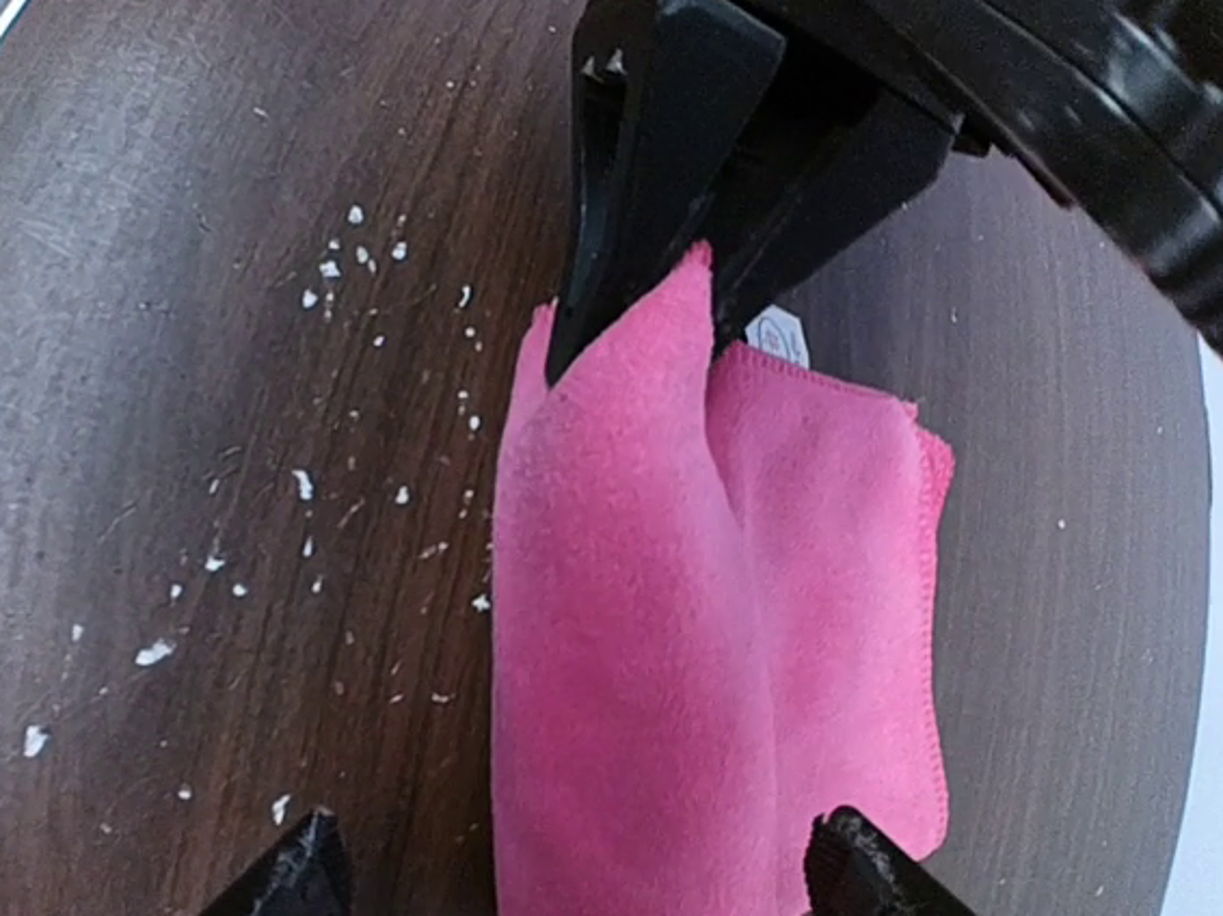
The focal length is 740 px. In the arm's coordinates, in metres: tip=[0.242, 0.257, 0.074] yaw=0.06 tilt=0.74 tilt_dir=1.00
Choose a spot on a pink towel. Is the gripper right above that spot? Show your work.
Pink towel: pixel (716, 595)
Going straight down, the gripper lands at: (484, 791)
Offset right in the picture ≈ 0.028 m
Offset up in the picture ≈ 0.036 m
Picture right, in the arm's axes = (cos(yaw), sin(yaw)) = (cos(0.06), sin(0.06)) = (0.998, 0.060)
Picture up, in the arm's axes = (-sin(yaw), cos(yaw)) = (-0.060, 0.998)
Move = offset right * picture right + offset up * picture up = 0.028 * (0.998, 0.060) + 0.036 * (-0.060, 0.998) = (0.026, 0.038) m
New position = tip + move = (0.242, 0.257) + (0.026, 0.038) = (0.268, 0.295) m
Distance to move = sqrt(0.026^2 + 0.038^2) = 0.046 m
Lined up (within 0.02 m)? 0.046 >= 0.02, so no
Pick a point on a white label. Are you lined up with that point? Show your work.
White label: pixel (778, 335)
Going straight down, the gripper lands at: (484, 791)
Offset right in the picture ≈ 0.100 m
Offset up in the picture ≈ 0.109 m
Picture right, in the arm's axes = (cos(yaw), sin(yaw)) = (cos(0.06), sin(0.06)) = (0.998, 0.060)
Picture up, in the arm's axes = (-sin(yaw), cos(yaw)) = (-0.060, 0.998)
Move = offset right * picture right + offset up * picture up = 0.100 * (0.998, 0.060) + 0.109 * (-0.060, 0.998) = (0.093, 0.115) m
New position = tip + move = (0.242, 0.257) + (0.093, 0.115) = (0.335, 0.372) m
Distance to move = sqrt(0.093^2 + 0.115^2) = 0.148 m
Lined up (within 0.02 m)? 0.148 >= 0.02, so no
